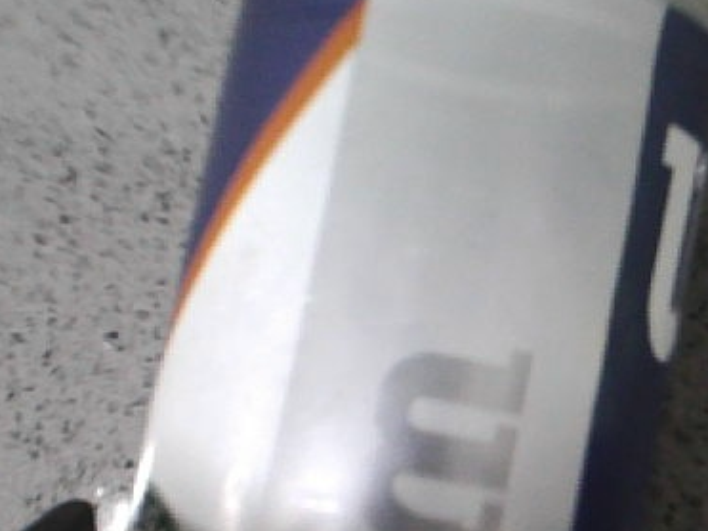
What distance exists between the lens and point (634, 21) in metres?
0.111

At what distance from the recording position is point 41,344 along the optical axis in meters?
0.203

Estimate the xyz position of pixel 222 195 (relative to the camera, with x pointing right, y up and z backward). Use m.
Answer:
(-0.016, 0.008, -0.116)

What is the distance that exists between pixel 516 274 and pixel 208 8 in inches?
4.90

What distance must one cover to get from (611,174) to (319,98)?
0.035 meters

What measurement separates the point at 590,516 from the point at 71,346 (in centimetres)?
12.9

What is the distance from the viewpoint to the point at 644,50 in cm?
11.2

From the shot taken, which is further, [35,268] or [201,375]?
[35,268]

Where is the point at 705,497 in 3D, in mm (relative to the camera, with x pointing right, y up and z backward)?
(63, -42, -166)

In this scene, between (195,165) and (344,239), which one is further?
(195,165)

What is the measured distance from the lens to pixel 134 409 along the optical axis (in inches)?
7.71

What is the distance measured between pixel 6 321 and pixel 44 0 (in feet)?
0.234

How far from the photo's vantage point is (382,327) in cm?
10.4

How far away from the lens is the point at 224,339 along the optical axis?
111 millimetres

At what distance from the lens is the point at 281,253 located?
0.108 metres

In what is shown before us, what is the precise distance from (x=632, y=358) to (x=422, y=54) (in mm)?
43

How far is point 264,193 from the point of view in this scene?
111mm

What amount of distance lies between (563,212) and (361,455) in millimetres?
36

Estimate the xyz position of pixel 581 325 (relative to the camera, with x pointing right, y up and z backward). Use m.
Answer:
(0.026, -0.007, -0.107)

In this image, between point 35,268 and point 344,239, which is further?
point 35,268

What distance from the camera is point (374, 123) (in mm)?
107
